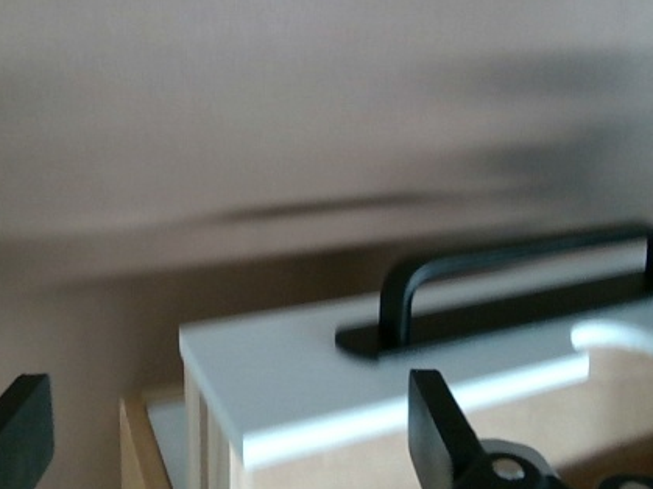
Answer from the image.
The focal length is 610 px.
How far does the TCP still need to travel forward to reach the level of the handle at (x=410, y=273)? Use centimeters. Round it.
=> 7
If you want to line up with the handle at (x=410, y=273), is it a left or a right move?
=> right
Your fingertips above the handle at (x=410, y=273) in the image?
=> no
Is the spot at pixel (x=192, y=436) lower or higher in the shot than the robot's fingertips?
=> lower
